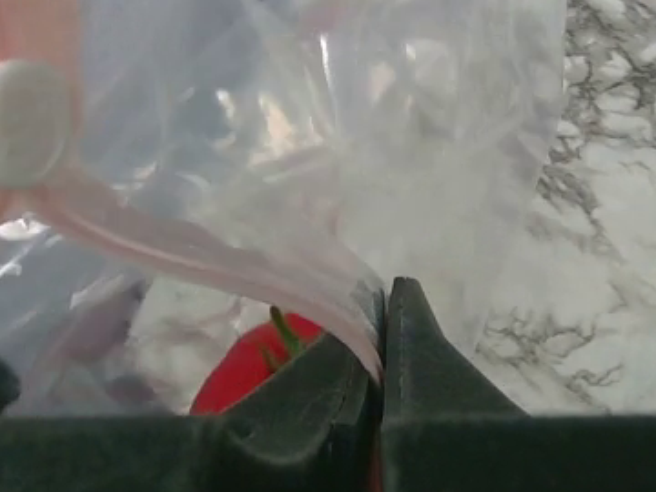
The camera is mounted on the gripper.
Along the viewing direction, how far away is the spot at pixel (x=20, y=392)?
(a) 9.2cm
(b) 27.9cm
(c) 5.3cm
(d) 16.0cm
d
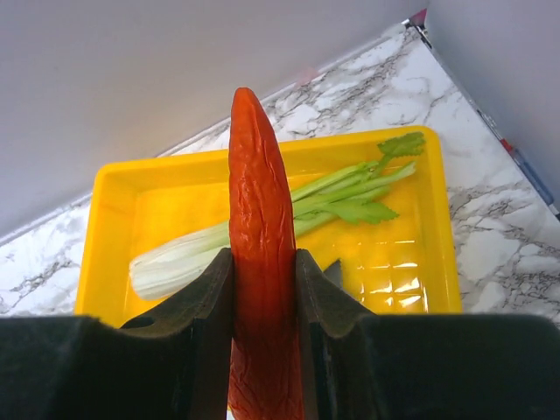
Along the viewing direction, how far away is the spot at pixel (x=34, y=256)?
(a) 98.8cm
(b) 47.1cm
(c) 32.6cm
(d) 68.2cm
b
